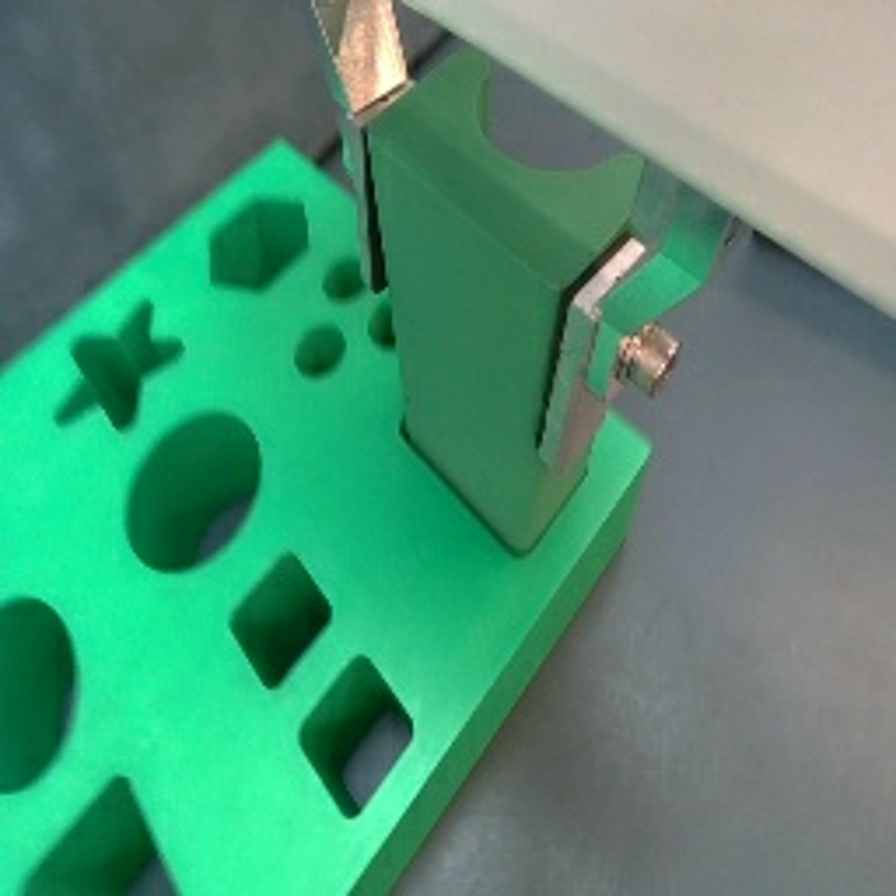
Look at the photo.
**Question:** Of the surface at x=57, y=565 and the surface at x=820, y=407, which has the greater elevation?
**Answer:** The surface at x=57, y=565

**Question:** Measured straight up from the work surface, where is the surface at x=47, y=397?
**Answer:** Around 1.9 in

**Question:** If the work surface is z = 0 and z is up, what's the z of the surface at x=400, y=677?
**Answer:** Around 1.9 in

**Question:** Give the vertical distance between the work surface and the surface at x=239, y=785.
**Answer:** Around 1.9 in

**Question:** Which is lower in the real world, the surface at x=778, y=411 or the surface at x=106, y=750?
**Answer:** The surface at x=778, y=411

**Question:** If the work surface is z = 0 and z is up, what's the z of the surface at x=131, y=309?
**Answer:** Around 1.9 in

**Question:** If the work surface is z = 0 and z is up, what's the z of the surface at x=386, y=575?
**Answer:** Around 1.9 in

